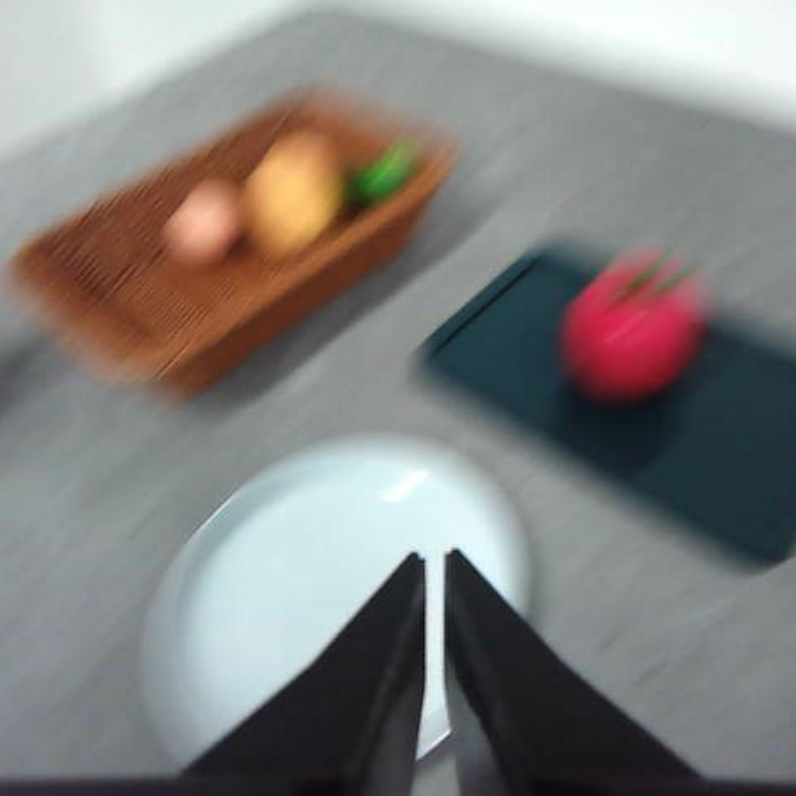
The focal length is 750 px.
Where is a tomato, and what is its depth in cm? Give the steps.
Position in the image: (629, 329)
Endpoints: (587, 286), (678, 376)
Size in pixels = sqrt((678 - 587)^2 + (376 - 286)^2) = 128 px
Physical size ≈ 7.7 cm
Distance = focal length * physical size / size in pixels = 750 * 7.7 / 128 = 45.1 cm
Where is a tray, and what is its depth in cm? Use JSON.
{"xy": [750, 433], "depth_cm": 45.6}
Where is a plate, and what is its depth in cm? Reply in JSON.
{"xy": [286, 579], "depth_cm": 41.2}
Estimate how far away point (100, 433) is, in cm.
50.1
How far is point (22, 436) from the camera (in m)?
0.503
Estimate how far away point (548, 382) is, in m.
0.497
